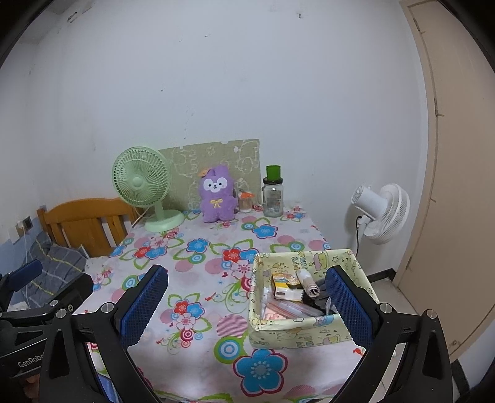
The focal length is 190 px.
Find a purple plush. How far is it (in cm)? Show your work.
Location: (219, 203)
Opposite edges: (199, 195), (232, 192)
Size in pixels = √((232 − 199)² + (195 − 192)²) = 33 px
Actual size ≈ 12.8 cm
Depth = focal length × actual size / size in pixels = 190 × 12.8 / 33 = 73.7 cm
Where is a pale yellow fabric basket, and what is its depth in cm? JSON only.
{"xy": [303, 332], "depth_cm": 21.9}
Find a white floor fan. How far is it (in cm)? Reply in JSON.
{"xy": [385, 209], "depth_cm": 65.4}
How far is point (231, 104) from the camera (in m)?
0.666
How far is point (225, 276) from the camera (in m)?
0.437
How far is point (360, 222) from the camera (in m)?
0.731
